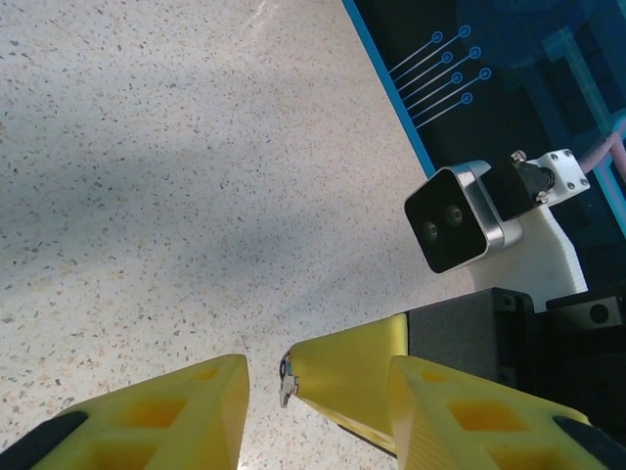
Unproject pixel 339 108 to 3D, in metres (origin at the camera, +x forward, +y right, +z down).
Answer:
(0.504, 0.036, -0.167)

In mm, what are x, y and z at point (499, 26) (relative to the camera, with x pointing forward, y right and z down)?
(560, 277, -308)

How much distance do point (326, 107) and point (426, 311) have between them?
1.344 ft

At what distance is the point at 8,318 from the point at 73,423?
0.615 ft

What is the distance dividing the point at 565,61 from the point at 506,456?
63.1cm

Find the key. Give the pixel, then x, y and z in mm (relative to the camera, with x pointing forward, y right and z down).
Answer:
(287, 384), at (117, -8, 46)

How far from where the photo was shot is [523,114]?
0.571 m

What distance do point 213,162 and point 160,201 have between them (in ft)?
0.218

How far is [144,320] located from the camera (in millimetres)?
247

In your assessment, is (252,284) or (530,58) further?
(530,58)

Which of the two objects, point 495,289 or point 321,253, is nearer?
point 495,289

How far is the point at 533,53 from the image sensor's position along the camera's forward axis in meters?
0.544

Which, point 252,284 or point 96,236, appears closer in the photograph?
point 96,236

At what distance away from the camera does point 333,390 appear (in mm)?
111

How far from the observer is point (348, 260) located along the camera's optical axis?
1.350ft

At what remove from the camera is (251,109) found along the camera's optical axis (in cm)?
38.6

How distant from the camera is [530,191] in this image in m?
0.150

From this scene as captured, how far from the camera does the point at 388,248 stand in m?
0.474
